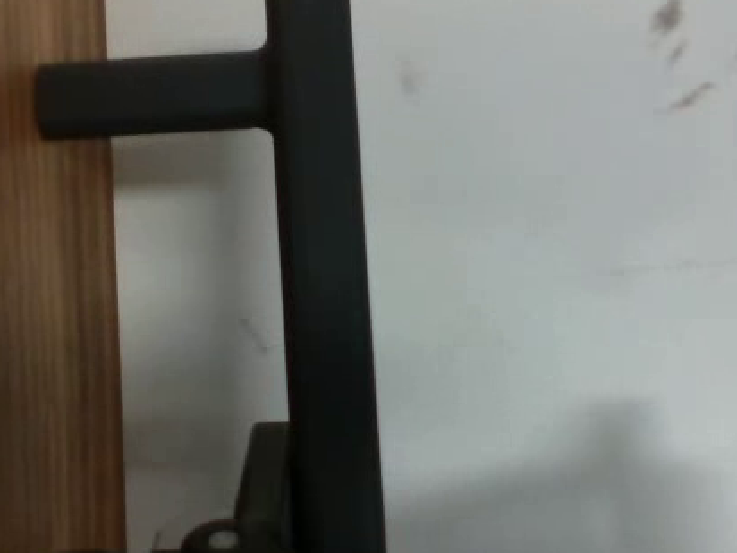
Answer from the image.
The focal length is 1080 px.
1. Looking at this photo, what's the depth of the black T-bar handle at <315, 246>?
16.9 centimeters
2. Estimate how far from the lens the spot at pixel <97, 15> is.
24.4 centimeters
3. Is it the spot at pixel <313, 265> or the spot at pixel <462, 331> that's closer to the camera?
the spot at pixel <313, 265>
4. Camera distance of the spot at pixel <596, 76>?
24.6 centimeters
